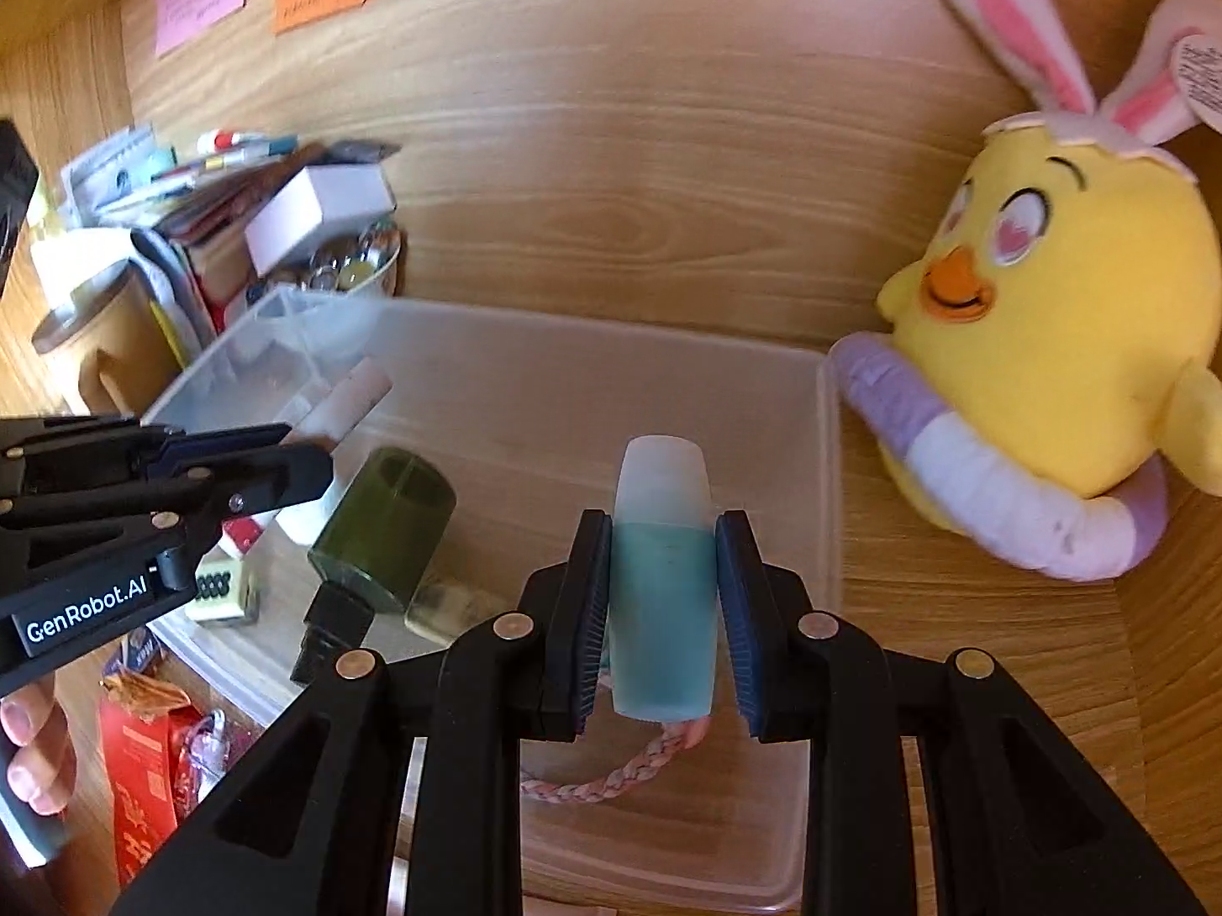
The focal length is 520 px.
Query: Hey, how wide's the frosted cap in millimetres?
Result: 23 millimetres
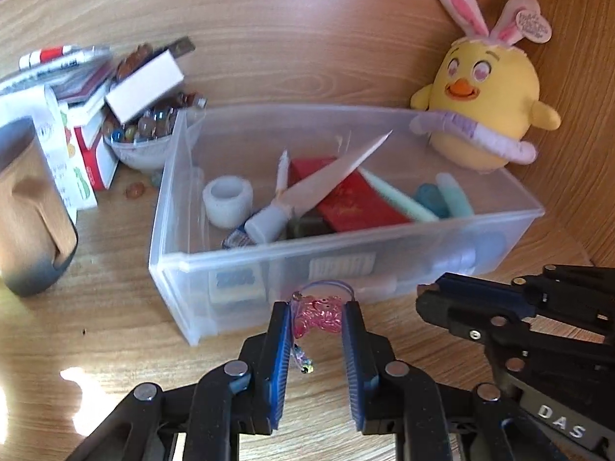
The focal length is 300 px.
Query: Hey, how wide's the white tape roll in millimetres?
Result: 37 millimetres
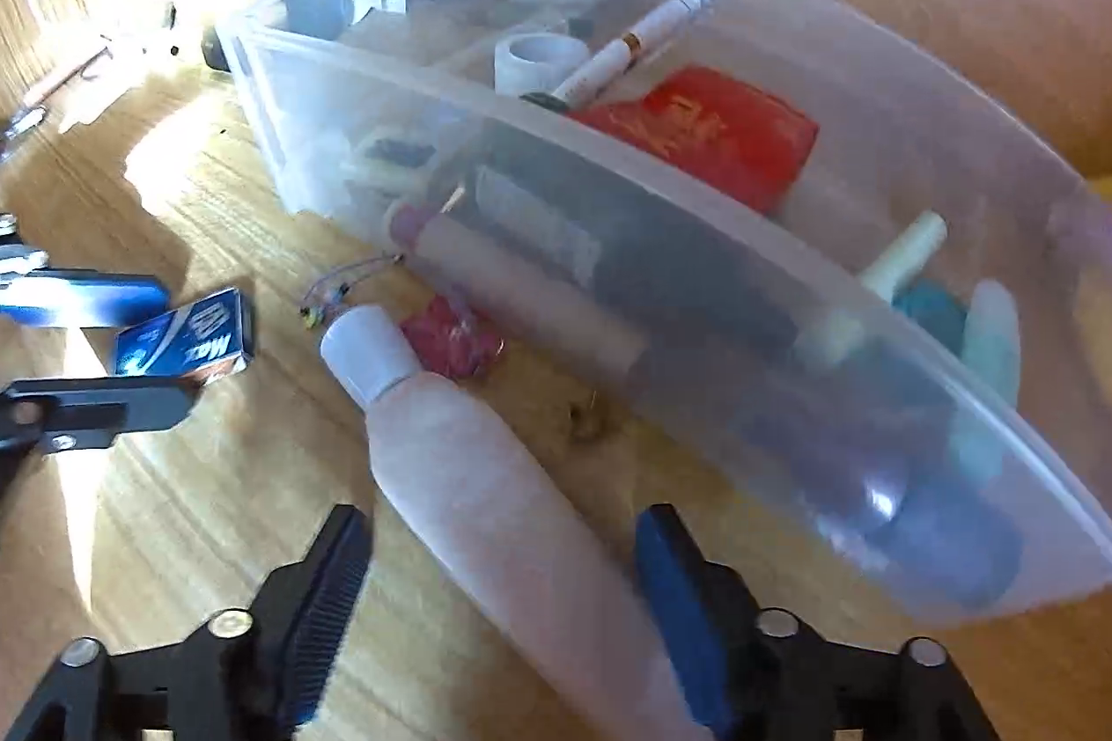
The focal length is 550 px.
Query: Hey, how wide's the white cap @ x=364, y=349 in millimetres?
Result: 20 millimetres
